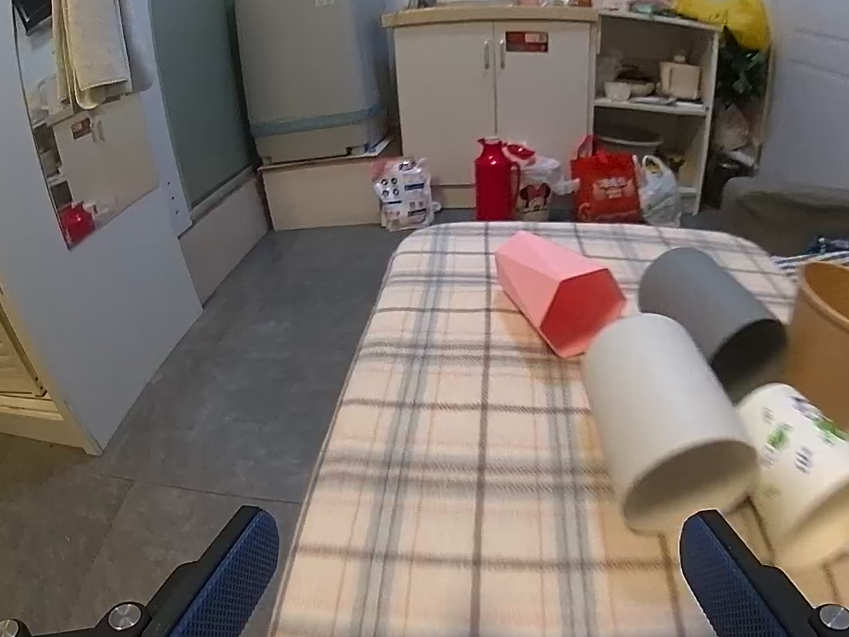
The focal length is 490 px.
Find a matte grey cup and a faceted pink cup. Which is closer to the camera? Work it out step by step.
Matte grey cup: at (716, 322), depth ≈ 26.4 cm
Faceted pink cup: at (560, 298), depth ≈ 30.5 cm
Depths: 26.4 < 30.5
Closer: matte grey cup
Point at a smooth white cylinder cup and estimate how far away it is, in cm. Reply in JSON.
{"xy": [672, 418], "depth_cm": 19.9}
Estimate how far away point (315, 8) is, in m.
1.26
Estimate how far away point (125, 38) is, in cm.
74.3
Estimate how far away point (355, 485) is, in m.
0.26
